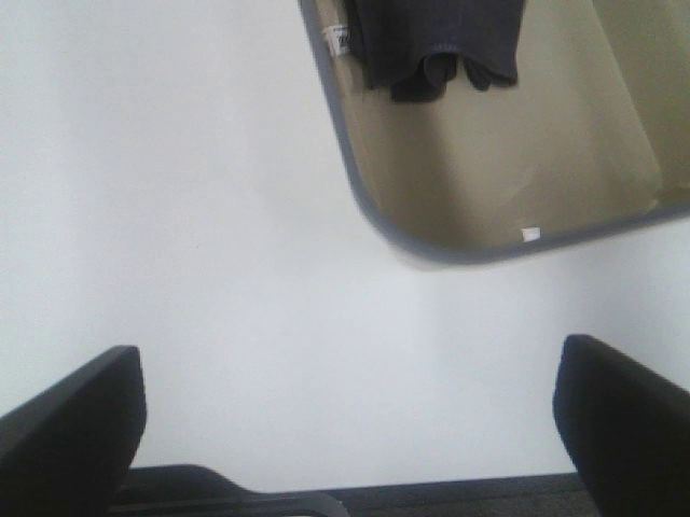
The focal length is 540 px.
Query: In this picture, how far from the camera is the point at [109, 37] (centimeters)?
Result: Maybe 45.9 centimeters.
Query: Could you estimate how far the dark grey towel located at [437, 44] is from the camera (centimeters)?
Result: Roughly 38.7 centimeters.
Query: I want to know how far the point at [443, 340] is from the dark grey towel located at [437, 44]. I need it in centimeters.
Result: Roughly 21.8 centimeters in a straight line.
